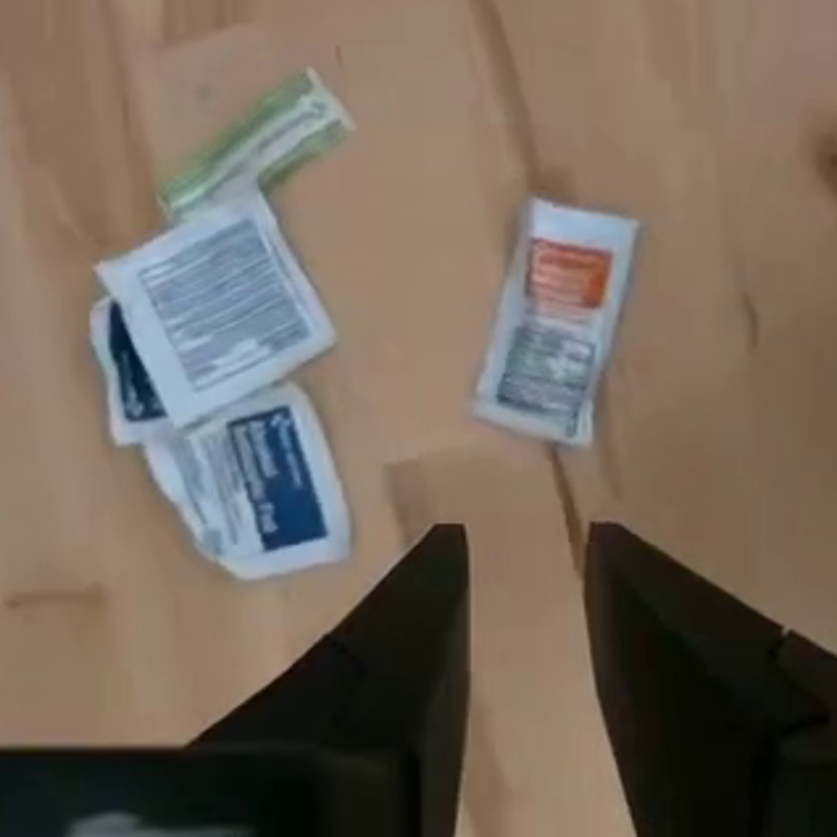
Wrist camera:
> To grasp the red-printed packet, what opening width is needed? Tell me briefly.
The physical width of the red-printed packet comes out to 3.2 centimetres.
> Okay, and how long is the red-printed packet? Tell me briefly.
Measured along its longest side, the red-printed packet is about 6.0 centimetres.
